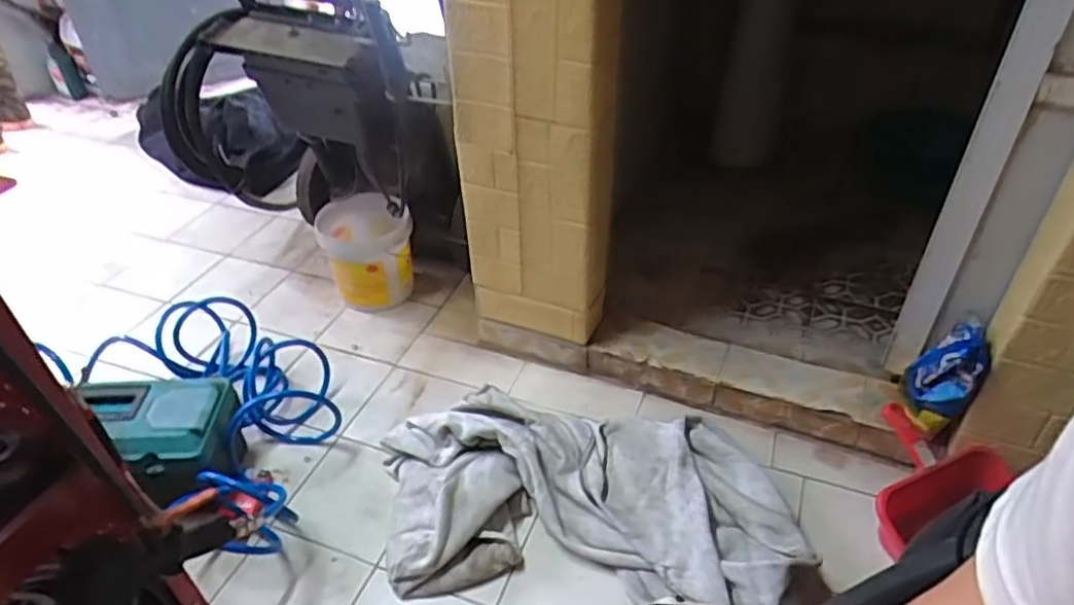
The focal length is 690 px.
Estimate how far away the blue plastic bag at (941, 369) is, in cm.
110.9
